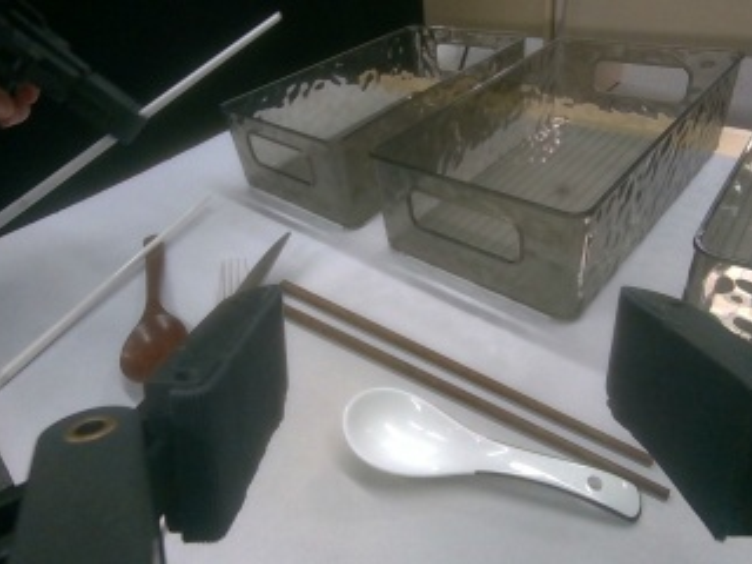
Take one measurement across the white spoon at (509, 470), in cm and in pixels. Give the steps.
Actual span ≈ 13.4 cm
Opposite edges: (344, 415), (638, 513)
Span in pixels = sqrt((638 - 344)^2 + (513 - 415)^2) = 310 px
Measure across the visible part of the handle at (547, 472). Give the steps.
Actual span ≈ 6.3 cm
Opposite edges: (493, 455), (640, 503)
Span in pixels = sqrt((640 - 493)^2 + (503 - 455)^2) = 155 px
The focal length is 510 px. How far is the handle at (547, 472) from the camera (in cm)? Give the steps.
Distance = focal length * actual span / span in pixels = 510 * 6.3 / 155 = 20.7 cm
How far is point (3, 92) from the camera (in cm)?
29.2
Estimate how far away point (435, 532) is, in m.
0.221
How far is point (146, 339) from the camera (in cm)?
30.7
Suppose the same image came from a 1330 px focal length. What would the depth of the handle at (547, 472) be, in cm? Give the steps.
Distance = focal length * actual span / span in pixels = 1330 * 6.3 / 155 = 54.1 cm
